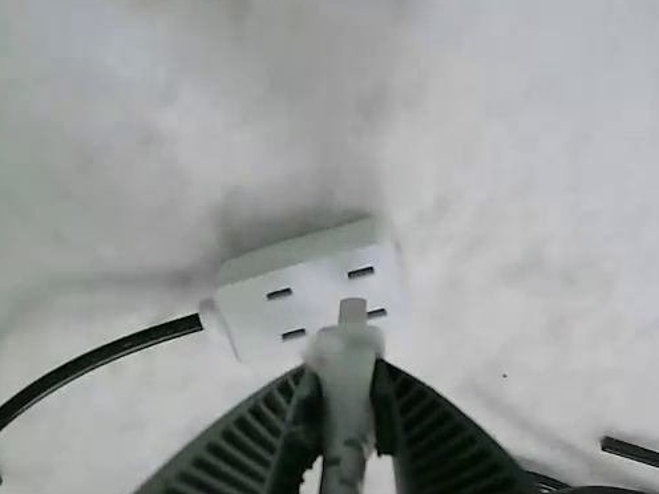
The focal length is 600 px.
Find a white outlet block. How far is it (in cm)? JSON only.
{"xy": [311, 266], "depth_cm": 15.8}
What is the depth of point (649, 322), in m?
0.167
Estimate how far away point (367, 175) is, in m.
0.152
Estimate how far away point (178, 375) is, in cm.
18.8
